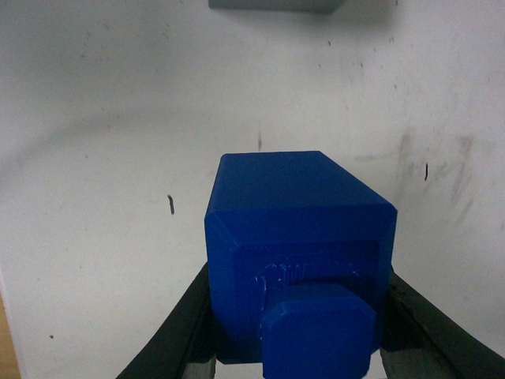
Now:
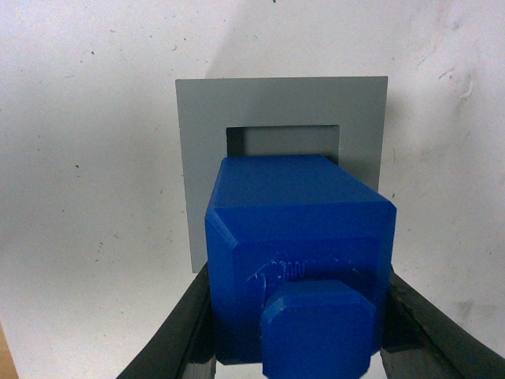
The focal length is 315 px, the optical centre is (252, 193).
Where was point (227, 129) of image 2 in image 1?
out of view
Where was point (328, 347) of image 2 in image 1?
on the gripper
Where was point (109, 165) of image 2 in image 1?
out of view
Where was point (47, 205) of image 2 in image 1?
out of view
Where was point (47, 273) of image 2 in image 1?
[25, 69]
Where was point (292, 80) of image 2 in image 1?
out of view
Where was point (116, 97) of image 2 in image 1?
out of view
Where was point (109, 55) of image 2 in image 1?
out of view
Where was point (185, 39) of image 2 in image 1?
out of view
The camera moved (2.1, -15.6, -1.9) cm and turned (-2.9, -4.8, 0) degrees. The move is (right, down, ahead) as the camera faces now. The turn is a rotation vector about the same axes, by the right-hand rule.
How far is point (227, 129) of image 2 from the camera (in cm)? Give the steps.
In image 1: out of view, so can't triangulate
Depth: about 14.2 cm
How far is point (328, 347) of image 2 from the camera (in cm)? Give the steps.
In image 1: it moves with the camera, so can't triangulate
Depth: about 6.7 cm
